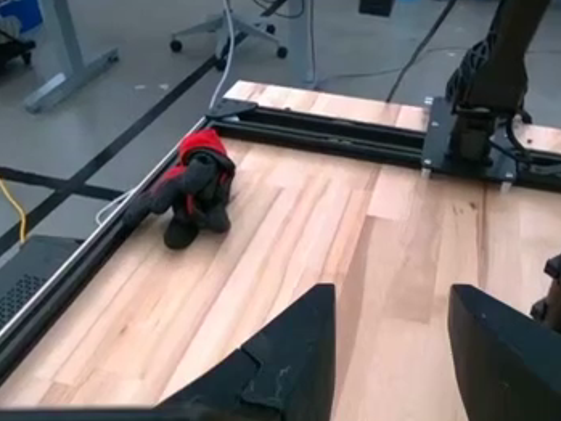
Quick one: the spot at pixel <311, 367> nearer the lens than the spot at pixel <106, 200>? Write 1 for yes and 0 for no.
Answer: 1
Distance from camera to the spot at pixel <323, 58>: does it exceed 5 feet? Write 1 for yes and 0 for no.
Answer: 1
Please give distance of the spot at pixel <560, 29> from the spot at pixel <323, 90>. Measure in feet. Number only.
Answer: 6.8
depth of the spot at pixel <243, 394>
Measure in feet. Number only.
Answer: 0.2
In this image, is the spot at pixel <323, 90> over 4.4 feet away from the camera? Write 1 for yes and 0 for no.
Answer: 1
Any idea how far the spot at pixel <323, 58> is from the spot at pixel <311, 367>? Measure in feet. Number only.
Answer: 10.5
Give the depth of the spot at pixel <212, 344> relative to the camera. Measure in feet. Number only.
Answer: 1.6
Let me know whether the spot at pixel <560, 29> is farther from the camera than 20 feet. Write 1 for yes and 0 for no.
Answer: 0
